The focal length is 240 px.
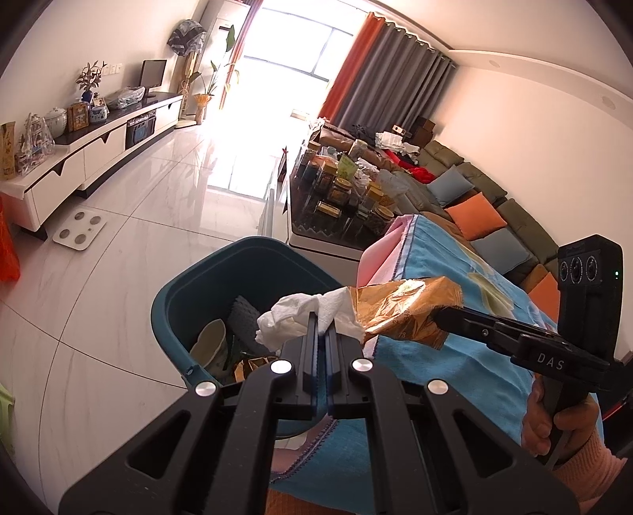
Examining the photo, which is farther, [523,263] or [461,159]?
[461,159]

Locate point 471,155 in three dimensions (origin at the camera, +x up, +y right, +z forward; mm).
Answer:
(1139, 1763, 2256)

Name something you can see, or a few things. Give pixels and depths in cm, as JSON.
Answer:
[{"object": "blue bin", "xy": [190, 293], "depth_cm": 22.3}, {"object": "white tissue", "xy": [293, 317], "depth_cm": 11.5}]

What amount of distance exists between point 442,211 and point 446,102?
2256mm

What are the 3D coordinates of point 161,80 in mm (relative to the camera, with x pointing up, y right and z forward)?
(1769, -1631, 1581)

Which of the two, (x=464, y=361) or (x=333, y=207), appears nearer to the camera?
(x=464, y=361)

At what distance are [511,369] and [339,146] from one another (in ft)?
6.936

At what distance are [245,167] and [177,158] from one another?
0.618 m

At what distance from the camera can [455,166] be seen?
6.929 feet

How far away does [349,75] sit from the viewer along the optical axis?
105.19 inches

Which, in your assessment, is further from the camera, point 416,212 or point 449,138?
point 449,138

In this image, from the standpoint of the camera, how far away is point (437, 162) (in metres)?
2.408

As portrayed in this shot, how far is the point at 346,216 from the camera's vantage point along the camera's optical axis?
1029 mm

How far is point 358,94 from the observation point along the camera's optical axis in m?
2.854

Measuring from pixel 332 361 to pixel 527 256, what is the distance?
1858 millimetres

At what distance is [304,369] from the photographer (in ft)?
0.253

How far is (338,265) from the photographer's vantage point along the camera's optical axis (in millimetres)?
864

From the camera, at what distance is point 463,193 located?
1892mm
